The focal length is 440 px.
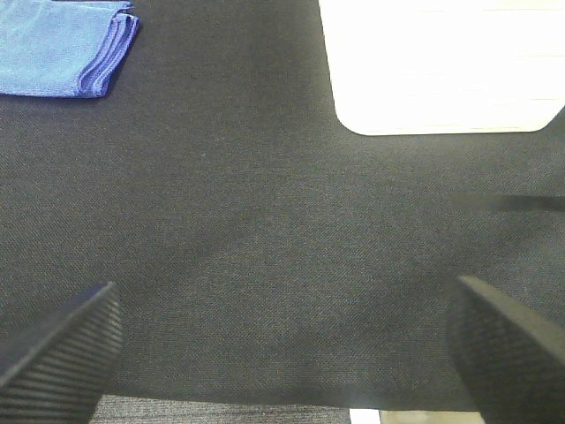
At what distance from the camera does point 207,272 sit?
360mm

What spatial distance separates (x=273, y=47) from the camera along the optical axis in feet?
1.68

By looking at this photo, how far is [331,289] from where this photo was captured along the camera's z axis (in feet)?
1.16

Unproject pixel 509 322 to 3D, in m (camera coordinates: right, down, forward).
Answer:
(0.044, 0.025, 0.087)

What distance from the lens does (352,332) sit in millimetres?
335

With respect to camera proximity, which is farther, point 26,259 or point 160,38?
point 160,38

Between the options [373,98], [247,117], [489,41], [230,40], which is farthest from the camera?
[230,40]

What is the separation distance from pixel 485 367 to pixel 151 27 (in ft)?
1.75

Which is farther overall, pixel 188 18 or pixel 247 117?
pixel 188 18

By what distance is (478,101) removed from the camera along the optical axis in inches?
15.69

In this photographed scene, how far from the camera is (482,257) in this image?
14.54 inches

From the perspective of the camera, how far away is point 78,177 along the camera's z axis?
409mm

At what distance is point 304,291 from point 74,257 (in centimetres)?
19.1

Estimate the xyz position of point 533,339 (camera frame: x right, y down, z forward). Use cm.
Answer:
(4.6, 2.6, 8.1)

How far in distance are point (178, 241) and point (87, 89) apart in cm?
20.0

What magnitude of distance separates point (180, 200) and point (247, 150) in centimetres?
8.1

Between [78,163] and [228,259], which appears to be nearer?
[228,259]

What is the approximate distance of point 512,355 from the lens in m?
0.09

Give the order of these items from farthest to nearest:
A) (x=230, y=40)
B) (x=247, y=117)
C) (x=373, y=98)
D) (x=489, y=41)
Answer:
(x=230, y=40), (x=247, y=117), (x=373, y=98), (x=489, y=41)

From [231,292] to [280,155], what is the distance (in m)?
0.14

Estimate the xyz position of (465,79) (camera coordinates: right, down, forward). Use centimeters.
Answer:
(15.5, -9.9, 37.6)

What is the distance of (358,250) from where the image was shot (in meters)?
0.37

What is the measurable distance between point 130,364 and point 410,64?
1.037 ft
